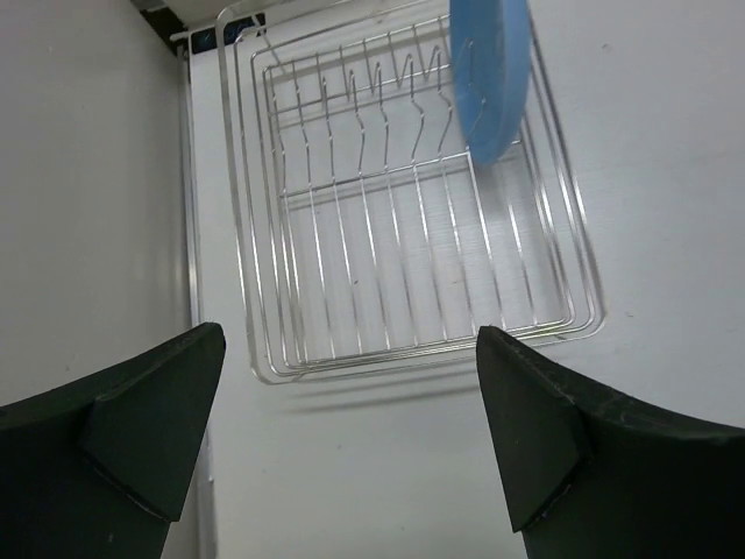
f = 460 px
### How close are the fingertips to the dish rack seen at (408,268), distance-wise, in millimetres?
366 mm

